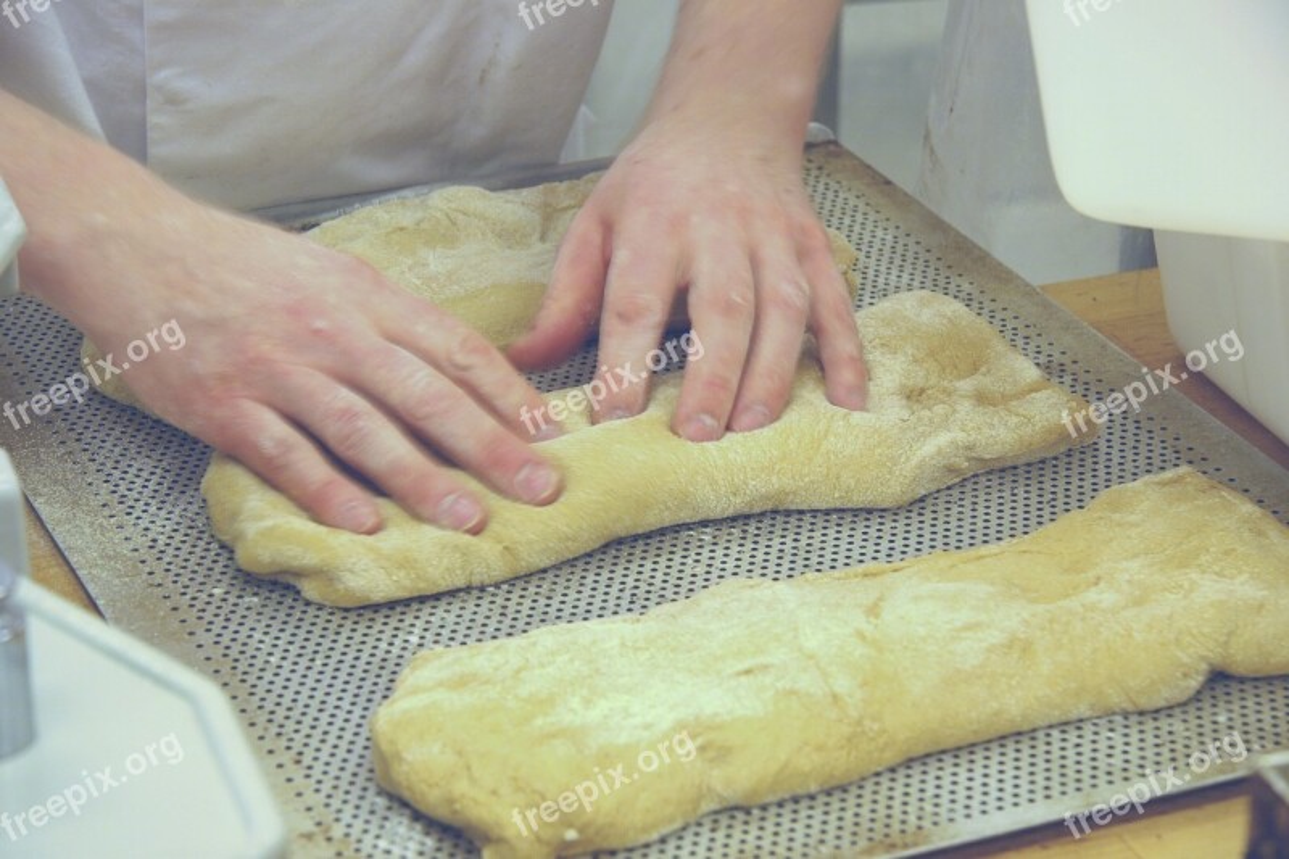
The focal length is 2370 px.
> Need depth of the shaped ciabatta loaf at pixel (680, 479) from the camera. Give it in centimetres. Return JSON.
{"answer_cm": 80.5}
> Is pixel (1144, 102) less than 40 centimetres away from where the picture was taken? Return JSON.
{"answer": false}
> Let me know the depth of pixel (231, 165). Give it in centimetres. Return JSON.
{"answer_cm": 97.1}
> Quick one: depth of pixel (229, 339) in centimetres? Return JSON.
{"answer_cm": 80.4}
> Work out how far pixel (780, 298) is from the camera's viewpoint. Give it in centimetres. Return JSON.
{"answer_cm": 86.0}
